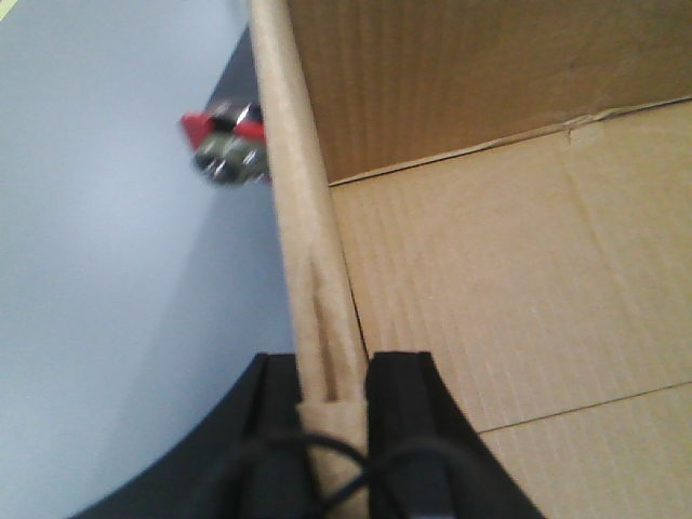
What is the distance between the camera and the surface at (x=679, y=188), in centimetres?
The surface at (x=679, y=188) sits about 30.4 cm away.
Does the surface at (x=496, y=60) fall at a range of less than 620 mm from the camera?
yes
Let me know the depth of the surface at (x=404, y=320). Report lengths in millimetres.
It's roughly 289 mm from the lens.
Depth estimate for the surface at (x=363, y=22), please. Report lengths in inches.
Close to 8.0 in.
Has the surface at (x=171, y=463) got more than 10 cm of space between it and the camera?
no
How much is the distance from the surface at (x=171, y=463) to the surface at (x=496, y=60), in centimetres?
Best guess: 23.3 cm.
